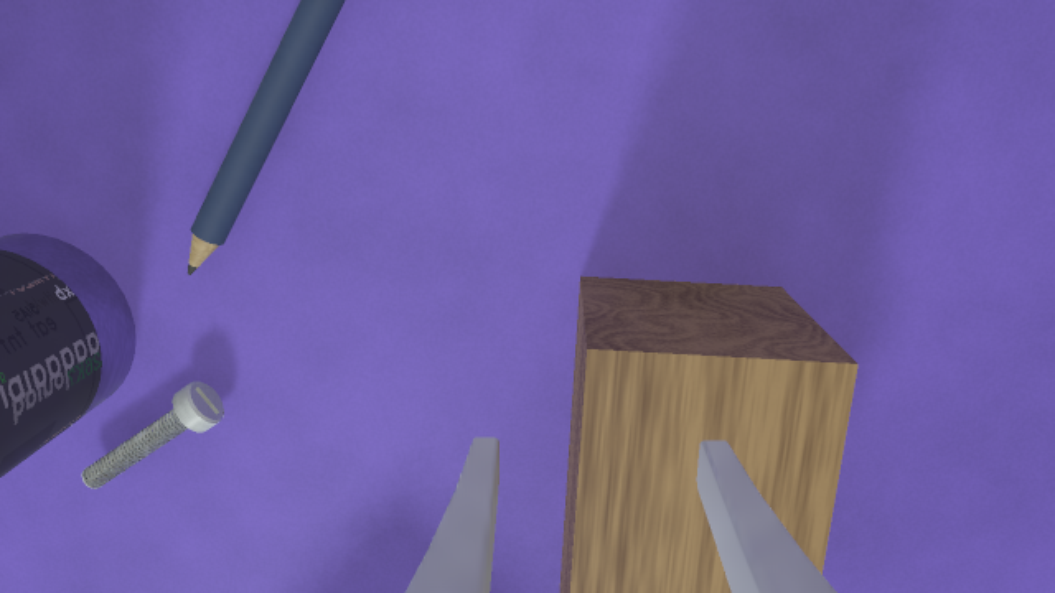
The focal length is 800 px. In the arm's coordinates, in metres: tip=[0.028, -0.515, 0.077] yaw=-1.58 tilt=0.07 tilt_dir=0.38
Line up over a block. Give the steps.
Block: pixel (679, 397)
Going straight down, the gripper lands at: (594, 420)
Error right in the picture ≈ 0.015 m
Error up in the picture ≈ 0.004 m
Picture right, in the arm's axes = (cos(yaw), sin(yaw)) = (cos(-1.58), sin(-1.58)) = (-0.009, -1.000)
Picture up, in the arm's axes = (-sin(yaw), cos(yaw)) = (1.000, -0.009)
Move = error right * picture right + error up * picture up = 0.015 * (-0.009, -1.000) + 0.004 * (1.000, -0.009) = (0.004, -0.015) m
New position = tip + move = (0.028, -0.515) + (0.004, -0.015) = (0.032, -0.530) m
Distance to move = sqrt(0.004^2 + (-0.015)^2) = 0.016 m
Lined up before the move (within 0.02 m)? 0.016 < 0.02, so yes
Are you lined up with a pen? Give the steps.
Pen: pixel (261, 126)
Going straight down, the gripper lands at: (594, 420)
Error right in the picture ≈ -0.069 m
Error up in the picture ≈ 0.046 m
Picture right, in the arm's axes = (cos(yaw), sin(yaw)) = (cos(-1.58), sin(-1.58)) = (-0.009, -1.000)
Picture up, in the arm's axes = (-sin(yaw), cos(yaw)) = (1.000, -0.009)
Move = error right * picture right + error up * picture up = -0.069 * (-0.009, -1.000) + 0.046 * (1.000, -0.009) = (0.047, 0.069) m
New position = tip + move = (0.028, -0.515) + (0.047, 0.069) = (0.075, -0.446) m
Distance to move = sqrt(0.047^2 + 0.069^2) = 0.083 m
Lined up (within 0.02 m)? 0.083 >= 0.02, so no
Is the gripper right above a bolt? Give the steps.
Bolt: pixel (187, 412)
Going straight down, the gripper lands at: (594, 420)
Error right in the picture ≈ -0.091 m
Error up in the picture ≈ -0.018 m
Picture right, in the arm's axes = (cos(yaw), sin(yaw)) = (cos(-1.58), sin(-1.58)) = (-0.009, -1.000)
Picture up, in the arm's axes = (-sin(yaw), cos(yaw)) = (1.000, -0.009)
Move = error right * picture right + error up * picture up = -0.091 * (-0.009, -1.000) + (-0.018) * (1.000, -0.009) = (-0.017, 0.091) m
New position = tip + move = (0.028, -0.515) + (-0.017, 0.091) = (0.011, -0.424) m
Distance to move = sqrt((-0.017)^2 + 0.091^2) = 0.093 m
Lined up (within 0.02 m)? 0.093 >= 0.02, so no
